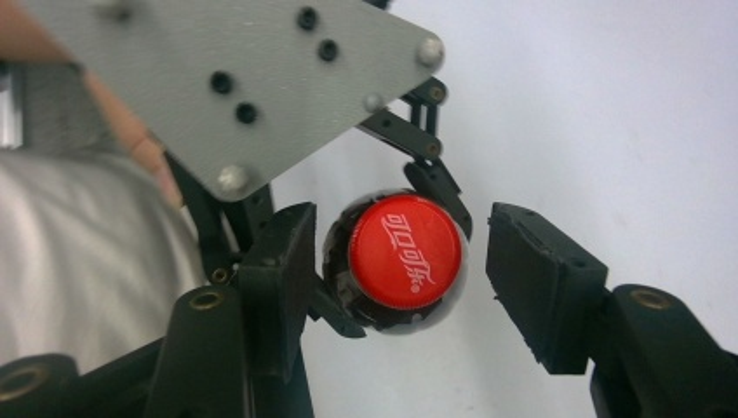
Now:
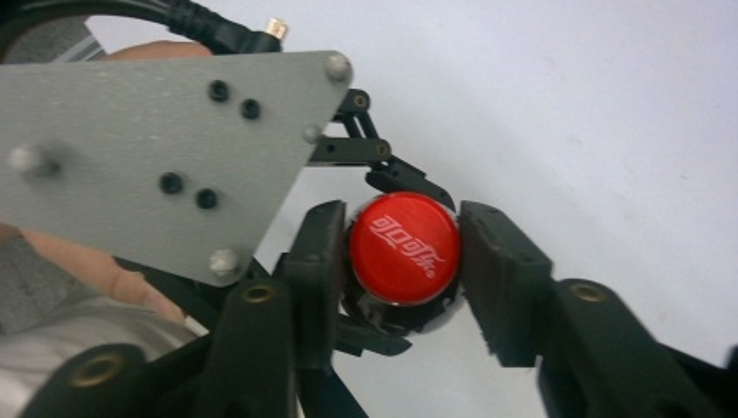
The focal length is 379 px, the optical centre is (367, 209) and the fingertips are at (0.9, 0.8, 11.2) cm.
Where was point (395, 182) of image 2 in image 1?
[430, 185]
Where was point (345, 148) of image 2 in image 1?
[399, 130]
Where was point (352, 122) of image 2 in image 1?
[418, 109]
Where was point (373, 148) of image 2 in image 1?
[425, 143]
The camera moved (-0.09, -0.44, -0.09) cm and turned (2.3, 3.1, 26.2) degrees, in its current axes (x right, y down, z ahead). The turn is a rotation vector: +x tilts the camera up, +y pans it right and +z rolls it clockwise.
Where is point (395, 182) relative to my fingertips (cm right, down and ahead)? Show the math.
Same point in image 1: (430, 185)
Lens distortion: small
Corrected for the turn = (430, 185) rotated by (-2.3, -3.1, -26.2) degrees = (396, 179)
Parallax in y = 179 − 182 = -3 px, too small to triangulate
Depth ≈ 18.4 cm
Right of the camera = (x − centre x) × depth ÷ focal length = (395 − 367) × 18.4 ÷ 379 = 1.4 cm
Down from the camera = (y − centre y) × depth ÷ focal length = (182 − 209) × 18.4 ÷ 379 = -1.3 cm
Offset = (right, down, depth) − fingertips = (1.4, -1.3, 18.4) − (0.9, 0.8, 11.2) = (0.5, -2.1, 7.2) cm
Between the fingers? no
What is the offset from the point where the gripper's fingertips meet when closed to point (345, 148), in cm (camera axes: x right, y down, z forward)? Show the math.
Same point in image 1: (399, 130)
Lens distortion: small
Corrected for the turn = (399, 130) rotated by (-2.3, -3.1, -26.2) degrees = (345, 144)
Parallax in y = 144 − 148 = -4 px, too small to triangulate
Depth ≈ 17.3 cm
Right of the camera = (x − centre x) × depth ÷ focal length = (345 − 367) × 17.3 ÷ 379 = -1.0 cm
Down from the camera = (y − centre y) × depth ÷ focal length = (148 − 209) × 17.3 ÷ 379 = -2.8 cm
Offset = (right, down, depth) − fingertips = (-1.0, -2.8, 17.3) − (0.9, 0.8, 11.2) = (-1.9, -3.6, 6.1) cm
Between the fingers? no
